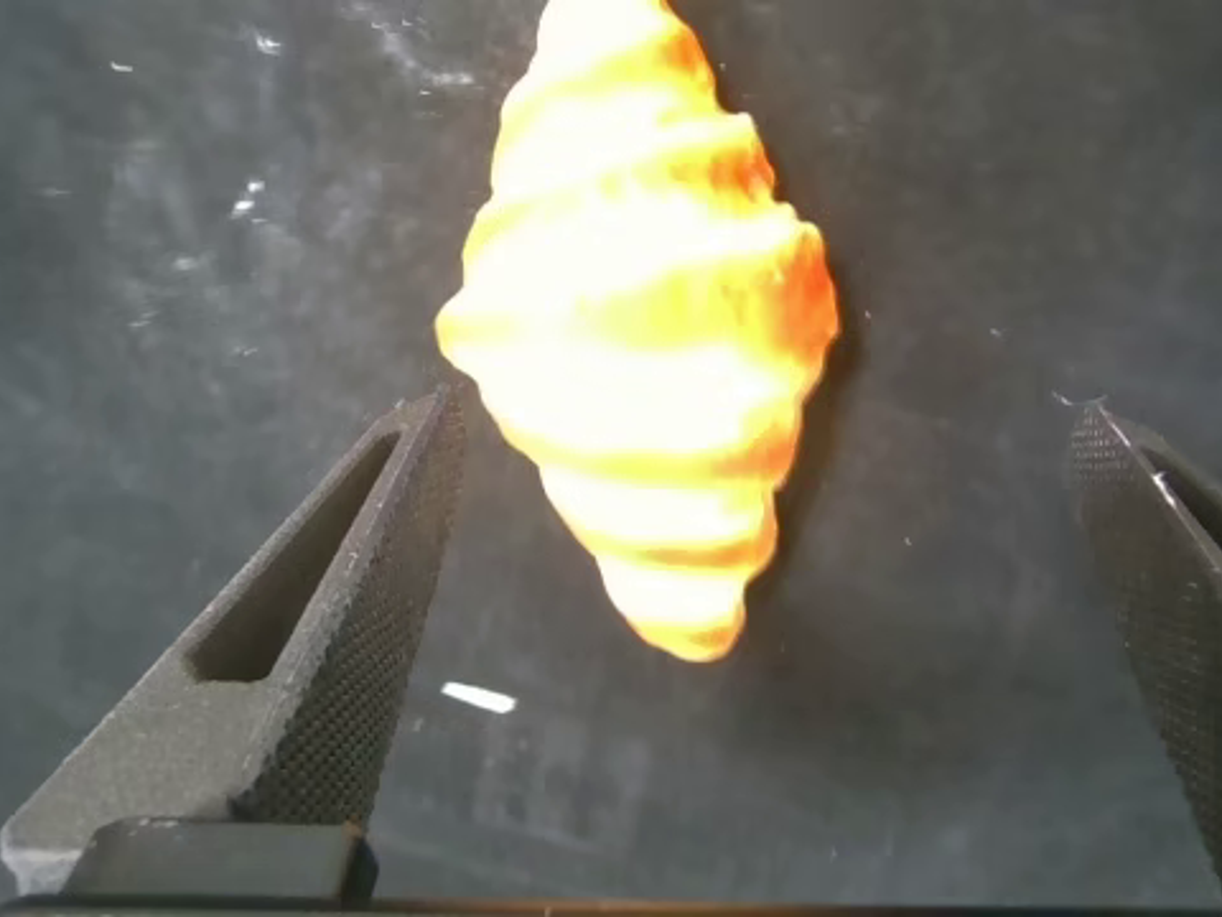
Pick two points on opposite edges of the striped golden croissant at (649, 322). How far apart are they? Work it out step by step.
Physical span ≈ 7.6 cm
Endpoints: (465, 264), (817, 375)
Apparent span = √((817 - 465)² + (375 - 264)²) = 369 px
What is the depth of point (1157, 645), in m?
0.102
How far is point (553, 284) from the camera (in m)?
0.157
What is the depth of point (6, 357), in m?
0.225
